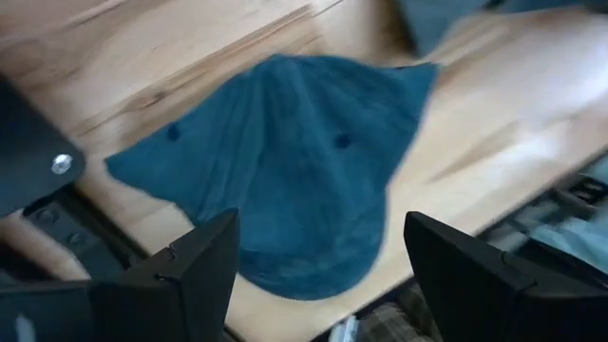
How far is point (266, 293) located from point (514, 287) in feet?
0.881

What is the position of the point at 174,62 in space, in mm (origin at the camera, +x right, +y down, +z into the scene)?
(-78, -66, 181)

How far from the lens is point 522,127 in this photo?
32.5cm

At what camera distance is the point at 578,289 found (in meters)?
0.061

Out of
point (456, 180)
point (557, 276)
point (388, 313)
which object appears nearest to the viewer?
point (557, 276)

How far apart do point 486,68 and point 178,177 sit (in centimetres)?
27.0

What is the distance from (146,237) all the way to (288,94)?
0.487ft

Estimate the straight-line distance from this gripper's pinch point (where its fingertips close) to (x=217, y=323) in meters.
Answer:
0.048

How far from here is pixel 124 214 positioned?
21.2 cm

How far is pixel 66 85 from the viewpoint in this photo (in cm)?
16.7

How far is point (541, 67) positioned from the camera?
0.967 feet

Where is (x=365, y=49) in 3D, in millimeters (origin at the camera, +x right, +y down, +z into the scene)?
(43, -89, 220)

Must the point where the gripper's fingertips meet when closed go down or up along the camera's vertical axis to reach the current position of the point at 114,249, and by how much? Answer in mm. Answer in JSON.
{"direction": "down", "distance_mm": 32}

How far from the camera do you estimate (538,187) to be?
39.0 centimetres

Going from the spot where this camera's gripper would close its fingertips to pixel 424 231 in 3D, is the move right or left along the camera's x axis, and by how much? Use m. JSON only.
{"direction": "right", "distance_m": 0.026}

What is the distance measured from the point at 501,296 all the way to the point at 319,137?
0.150 metres

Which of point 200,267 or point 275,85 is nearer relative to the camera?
point 200,267

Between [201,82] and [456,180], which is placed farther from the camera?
[456,180]

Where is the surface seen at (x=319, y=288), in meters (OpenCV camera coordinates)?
(0.012, 0.101, 0.271)

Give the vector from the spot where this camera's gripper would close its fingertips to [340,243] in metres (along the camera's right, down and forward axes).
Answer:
(0.017, 0.037, 0.136)

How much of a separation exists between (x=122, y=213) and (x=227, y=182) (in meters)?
0.078

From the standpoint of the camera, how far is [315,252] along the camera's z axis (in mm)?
244

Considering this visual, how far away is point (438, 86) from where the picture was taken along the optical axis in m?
0.259

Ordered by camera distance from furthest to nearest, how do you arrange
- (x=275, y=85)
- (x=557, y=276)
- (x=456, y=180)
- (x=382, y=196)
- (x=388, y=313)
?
(x=388, y=313), (x=456, y=180), (x=382, y=196), (x=275, y=85), (x=557, y=276)

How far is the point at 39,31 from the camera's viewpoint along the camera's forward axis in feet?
0.502

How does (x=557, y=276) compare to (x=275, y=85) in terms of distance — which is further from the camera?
(x=275, y=85)

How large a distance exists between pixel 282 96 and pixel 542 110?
0.978 feet
